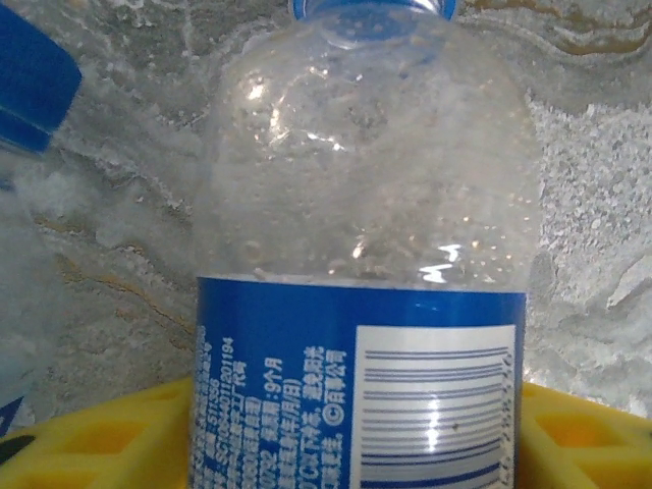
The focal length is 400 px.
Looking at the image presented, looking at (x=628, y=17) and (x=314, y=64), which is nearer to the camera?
(x=314, y=64)

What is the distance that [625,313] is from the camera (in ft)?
0.381

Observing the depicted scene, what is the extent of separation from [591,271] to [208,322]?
10.8 cm

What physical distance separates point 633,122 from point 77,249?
0.156 metres

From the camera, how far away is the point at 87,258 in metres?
0.094

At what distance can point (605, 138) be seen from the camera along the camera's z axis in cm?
11.5

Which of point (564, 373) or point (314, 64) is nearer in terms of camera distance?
point (314, 64)

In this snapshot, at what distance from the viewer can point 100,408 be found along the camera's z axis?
7.3 cm

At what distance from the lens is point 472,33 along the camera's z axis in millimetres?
109

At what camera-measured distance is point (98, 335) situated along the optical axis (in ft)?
0.311

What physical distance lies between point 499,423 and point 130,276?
84 millimetres

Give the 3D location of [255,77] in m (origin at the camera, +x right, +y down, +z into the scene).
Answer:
(-0.018, -0.040, 0.095)

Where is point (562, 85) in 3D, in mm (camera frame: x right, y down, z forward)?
(66, -46, 113)

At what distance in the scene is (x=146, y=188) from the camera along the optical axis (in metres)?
0.097

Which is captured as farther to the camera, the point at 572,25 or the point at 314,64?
the point at 572,25

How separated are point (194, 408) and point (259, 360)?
0.019 m

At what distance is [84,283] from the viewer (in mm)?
94
